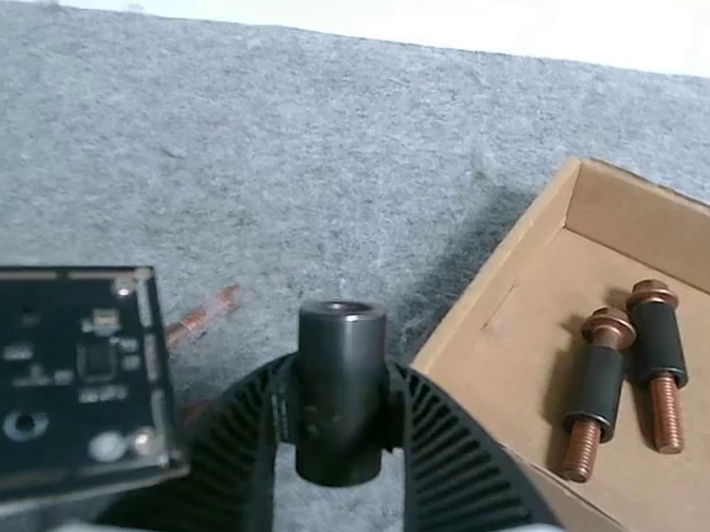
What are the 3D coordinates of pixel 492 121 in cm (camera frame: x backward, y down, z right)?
(-34.5, -9.0, 8.5)

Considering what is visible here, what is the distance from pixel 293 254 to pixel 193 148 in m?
0.099

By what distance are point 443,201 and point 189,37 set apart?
0.764ft

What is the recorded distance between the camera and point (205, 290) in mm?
241

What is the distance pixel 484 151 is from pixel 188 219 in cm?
17.0

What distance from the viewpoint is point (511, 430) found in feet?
0.651

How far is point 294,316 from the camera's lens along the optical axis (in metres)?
0.234

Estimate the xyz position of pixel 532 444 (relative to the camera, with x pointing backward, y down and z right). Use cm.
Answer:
(-19.5, 6.3, 6.2)

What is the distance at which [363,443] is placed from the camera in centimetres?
11.6

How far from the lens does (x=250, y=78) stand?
0.365m

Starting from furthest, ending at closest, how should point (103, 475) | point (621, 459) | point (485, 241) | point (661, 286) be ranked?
point (485, 241) → point (661, 286) → point (621, 459) → point (103, 475)

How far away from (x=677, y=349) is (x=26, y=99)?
36.3cm

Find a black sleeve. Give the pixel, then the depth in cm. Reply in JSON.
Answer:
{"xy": [340, 351], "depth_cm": 11.3}

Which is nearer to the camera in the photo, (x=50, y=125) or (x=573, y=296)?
(x=573, y=296)

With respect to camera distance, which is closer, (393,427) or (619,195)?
(393,427)

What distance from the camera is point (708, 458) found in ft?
0.640

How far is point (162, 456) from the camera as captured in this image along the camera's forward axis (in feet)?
0.257

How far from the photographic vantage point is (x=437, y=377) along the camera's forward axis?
7.43 inches
